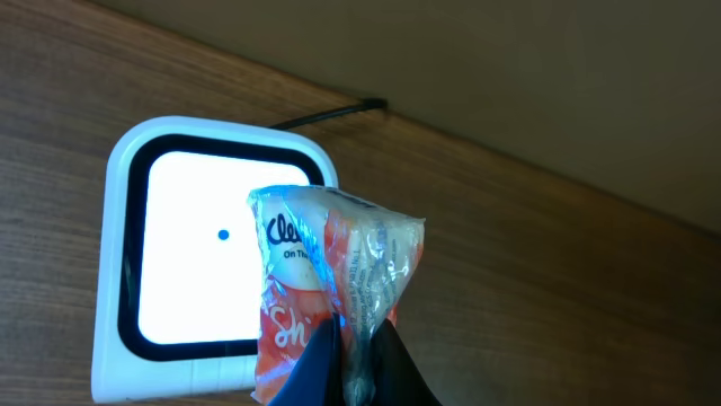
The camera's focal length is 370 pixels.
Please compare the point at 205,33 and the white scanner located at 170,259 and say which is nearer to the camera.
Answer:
the white scanner located at 170,259
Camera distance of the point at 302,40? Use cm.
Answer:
23.4cm
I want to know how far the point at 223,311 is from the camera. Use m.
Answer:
0.147m
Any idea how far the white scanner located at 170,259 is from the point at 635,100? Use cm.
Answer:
29.9cm
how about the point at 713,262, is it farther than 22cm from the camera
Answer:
yes
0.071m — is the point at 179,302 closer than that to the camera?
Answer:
no
